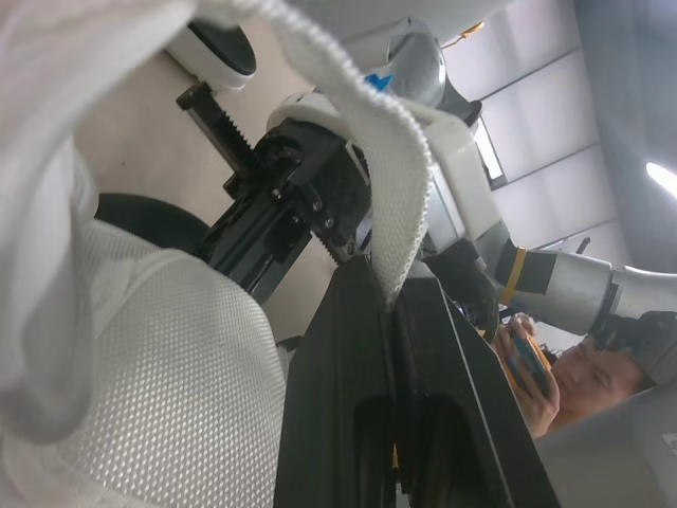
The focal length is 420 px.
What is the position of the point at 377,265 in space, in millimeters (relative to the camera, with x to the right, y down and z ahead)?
(6, 2, 77)

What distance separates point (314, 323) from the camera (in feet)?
0.222

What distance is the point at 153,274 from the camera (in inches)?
4.88

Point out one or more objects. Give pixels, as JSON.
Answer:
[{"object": "white woven strap", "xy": [355, 102]}]

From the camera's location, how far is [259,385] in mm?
127

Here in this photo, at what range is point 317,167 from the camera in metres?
0.167

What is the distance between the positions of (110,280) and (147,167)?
15.6 centimetres

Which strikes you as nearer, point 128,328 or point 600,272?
point 128,328

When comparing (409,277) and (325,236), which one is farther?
(325,236)

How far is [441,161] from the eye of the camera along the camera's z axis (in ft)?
0.426

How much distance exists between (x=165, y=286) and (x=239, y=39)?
0.309 meters

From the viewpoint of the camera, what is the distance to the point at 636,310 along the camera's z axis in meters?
0.332

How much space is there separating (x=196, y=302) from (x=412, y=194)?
0.085 meters

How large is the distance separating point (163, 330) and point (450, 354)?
8.2 centimetres

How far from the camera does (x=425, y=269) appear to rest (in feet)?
0.254

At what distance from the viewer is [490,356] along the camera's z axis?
64mm

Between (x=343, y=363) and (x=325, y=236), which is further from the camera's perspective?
(x=325, y=236)

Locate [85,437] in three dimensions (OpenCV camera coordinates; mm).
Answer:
(-52, 37, 84)
